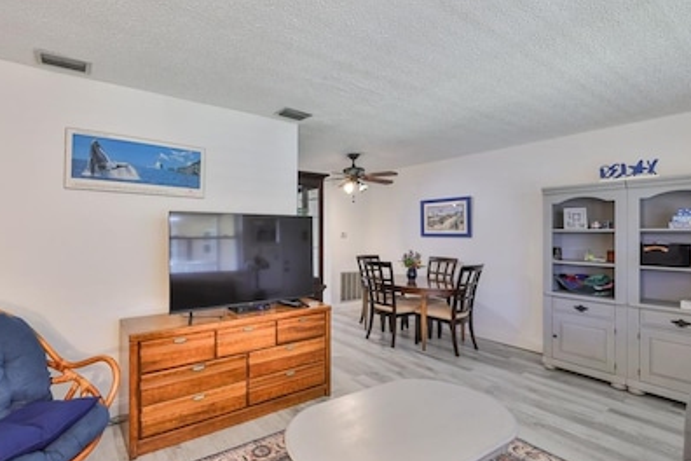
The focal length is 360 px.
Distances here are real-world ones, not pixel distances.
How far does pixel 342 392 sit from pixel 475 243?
288 centimetres

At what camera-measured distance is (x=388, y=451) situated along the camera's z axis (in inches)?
62.6

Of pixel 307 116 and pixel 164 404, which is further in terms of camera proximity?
pixel 307 116

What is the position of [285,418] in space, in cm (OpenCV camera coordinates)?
(-48, 135, 260)

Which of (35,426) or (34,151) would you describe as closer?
(35,426)

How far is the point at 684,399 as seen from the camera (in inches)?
130

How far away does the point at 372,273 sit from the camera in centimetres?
468

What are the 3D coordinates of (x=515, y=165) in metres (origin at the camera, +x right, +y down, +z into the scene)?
(1.91, -0.79, 4.75)

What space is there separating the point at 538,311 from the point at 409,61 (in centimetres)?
343

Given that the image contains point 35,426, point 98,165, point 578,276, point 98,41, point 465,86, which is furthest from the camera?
point 578,276

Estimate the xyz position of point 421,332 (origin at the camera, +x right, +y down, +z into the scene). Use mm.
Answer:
(777, 1162, 4415)

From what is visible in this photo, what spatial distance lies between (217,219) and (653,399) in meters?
3.76

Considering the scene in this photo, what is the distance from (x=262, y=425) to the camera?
97.9 inches

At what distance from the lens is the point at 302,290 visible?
119 inches

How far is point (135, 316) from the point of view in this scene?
95.4 inches

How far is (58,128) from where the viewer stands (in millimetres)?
2098

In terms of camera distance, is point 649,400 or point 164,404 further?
point 649,400

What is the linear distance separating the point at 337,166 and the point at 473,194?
1.92 m

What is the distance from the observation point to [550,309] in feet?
13.2

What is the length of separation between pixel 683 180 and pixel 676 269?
736 mm

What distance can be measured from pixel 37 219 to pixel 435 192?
477cm

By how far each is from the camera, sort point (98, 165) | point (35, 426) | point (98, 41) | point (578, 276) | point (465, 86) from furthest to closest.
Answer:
point (578, 276) → point (465, 86) → point (98, 165) → point (98, 41) → point (35, 426)

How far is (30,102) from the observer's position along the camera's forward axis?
1992 mm
